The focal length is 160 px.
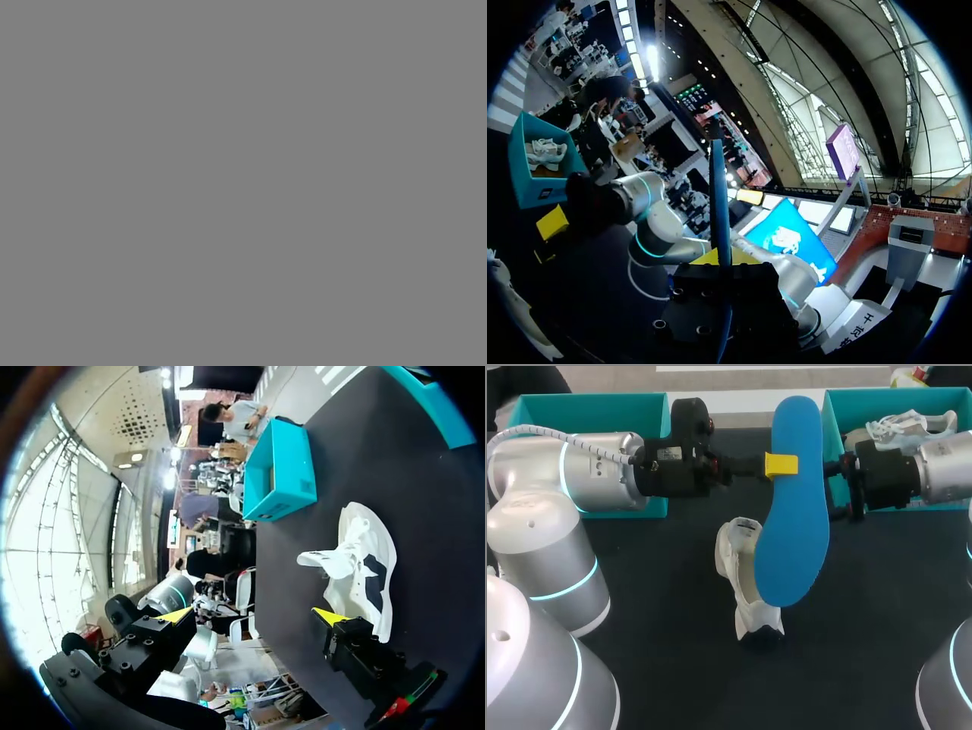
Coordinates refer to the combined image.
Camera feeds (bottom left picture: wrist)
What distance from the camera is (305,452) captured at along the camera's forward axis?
425mm

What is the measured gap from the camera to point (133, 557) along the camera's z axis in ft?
16.619

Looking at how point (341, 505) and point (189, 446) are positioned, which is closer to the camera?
point (341, 505)

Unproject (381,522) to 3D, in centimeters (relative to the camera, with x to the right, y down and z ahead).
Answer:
(22.9, -5.4, 21.5)

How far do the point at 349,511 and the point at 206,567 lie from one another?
2.083 metres

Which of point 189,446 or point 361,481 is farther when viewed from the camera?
point 189,446

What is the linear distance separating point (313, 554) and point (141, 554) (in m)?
6.998

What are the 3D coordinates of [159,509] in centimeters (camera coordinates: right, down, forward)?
(-385.1, -179.1, 559.1)

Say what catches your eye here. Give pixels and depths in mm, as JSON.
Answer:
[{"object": "white shoe", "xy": [363, 564], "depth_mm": 207}]

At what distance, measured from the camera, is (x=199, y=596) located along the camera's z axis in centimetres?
298.2

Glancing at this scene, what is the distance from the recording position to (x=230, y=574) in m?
1.672

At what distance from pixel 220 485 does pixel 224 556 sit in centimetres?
326.8

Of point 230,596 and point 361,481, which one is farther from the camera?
point 230,596

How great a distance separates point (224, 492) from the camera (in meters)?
4.644

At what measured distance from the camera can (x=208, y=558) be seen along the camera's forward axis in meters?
2.163

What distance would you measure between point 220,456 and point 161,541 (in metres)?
4.244

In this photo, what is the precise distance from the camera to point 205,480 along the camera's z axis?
4.389m

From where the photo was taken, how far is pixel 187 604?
36.1 centimetres
